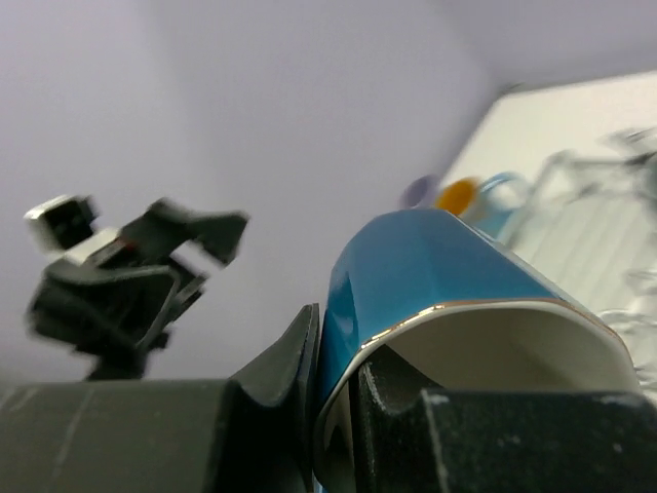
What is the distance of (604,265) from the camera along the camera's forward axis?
49.3 cm

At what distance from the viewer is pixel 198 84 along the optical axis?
2.245 feet

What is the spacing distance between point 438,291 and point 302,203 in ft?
2.359

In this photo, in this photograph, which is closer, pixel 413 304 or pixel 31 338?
pixel 413 304

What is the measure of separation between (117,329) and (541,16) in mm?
807

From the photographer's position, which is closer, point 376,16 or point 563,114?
point 563,114

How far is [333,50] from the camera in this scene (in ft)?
2.466

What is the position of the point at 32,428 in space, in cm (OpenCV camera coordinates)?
(-2.4, 1.4, 3.2)

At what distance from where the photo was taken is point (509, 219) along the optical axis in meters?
0.591

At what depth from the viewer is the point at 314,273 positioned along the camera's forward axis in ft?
2.788

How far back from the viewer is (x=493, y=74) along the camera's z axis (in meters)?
0.890

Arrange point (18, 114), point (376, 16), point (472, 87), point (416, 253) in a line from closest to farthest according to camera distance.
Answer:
point (416, 253)
point (18, 114)
point (376, 16)
point (472, 87)

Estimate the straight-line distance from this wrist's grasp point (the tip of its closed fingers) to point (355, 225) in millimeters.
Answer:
713

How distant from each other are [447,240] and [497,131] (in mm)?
785

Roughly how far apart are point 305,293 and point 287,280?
49 millimetres

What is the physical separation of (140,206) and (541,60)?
80.8 cm

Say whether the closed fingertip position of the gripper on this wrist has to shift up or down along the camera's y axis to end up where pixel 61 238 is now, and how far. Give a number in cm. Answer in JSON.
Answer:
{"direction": "up", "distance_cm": 3.0}

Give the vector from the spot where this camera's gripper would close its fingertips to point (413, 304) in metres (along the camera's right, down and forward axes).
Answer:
(0.019, -0.006, -0.054)

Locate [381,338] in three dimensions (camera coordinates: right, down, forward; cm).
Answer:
(1.0, 1.9, 9.0)

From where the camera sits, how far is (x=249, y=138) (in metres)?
0.736

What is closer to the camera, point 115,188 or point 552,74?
point 115,188

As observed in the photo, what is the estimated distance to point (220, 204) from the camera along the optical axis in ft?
2.448

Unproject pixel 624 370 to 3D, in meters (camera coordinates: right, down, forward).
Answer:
(0.073, 0.030, 0.101)

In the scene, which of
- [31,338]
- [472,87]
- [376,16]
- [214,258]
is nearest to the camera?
[214,258]

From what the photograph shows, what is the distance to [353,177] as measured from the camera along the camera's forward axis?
828 mm

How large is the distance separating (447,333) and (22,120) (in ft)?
2.413

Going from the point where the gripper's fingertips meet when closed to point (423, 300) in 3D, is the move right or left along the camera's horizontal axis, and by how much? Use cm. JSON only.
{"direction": "right", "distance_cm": 2.2}
